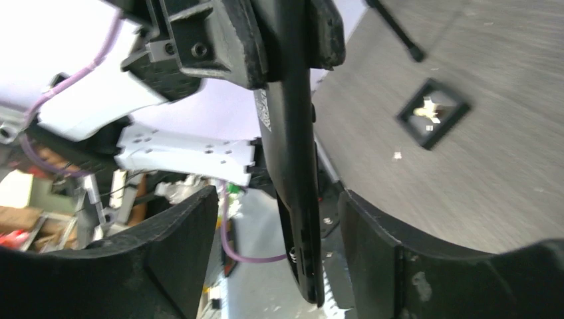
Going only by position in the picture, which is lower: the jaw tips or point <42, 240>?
point <42, 240>
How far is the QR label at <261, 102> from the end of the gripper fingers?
68 mm
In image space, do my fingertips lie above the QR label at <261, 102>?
no
